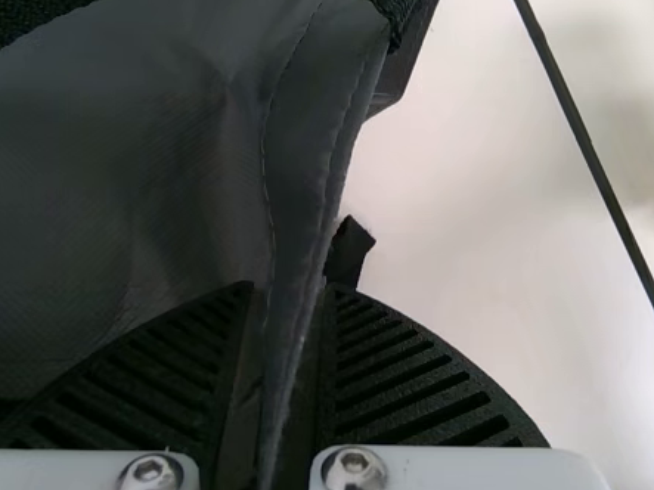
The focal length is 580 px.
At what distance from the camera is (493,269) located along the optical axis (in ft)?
1.362

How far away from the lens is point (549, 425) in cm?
40.7

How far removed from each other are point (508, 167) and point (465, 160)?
0.043 metres

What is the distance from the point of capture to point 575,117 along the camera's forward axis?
49.7 centimetres

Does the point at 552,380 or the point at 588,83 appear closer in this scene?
the point at 552,380

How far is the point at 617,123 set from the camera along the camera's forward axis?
1.722 feet

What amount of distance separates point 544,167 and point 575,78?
10.7 cm

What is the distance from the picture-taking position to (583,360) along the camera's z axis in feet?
1.433

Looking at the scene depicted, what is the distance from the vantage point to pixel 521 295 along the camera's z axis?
422 millimetres

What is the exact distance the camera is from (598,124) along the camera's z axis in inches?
20.08

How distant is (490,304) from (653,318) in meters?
0.183

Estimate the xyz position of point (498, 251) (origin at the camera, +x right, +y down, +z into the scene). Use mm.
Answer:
(125, 5, 421)

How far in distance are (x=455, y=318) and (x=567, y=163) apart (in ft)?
0.611

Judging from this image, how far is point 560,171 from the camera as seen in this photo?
0.471 meters

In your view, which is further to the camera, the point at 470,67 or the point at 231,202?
the point at 470,67

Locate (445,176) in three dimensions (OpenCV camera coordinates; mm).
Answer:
(85, -49, 413)

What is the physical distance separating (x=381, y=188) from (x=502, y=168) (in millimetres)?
114

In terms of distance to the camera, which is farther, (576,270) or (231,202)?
(576,270)

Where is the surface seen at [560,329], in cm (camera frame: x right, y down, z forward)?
(17.6, 6.4, 43.1)

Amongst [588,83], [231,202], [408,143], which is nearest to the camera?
[231,202]

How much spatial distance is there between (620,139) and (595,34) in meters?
0.105

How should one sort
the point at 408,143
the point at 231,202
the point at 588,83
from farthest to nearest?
the point at 588,83
the point at 408,143
the point at 231,202

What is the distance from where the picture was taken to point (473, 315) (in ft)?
1.304
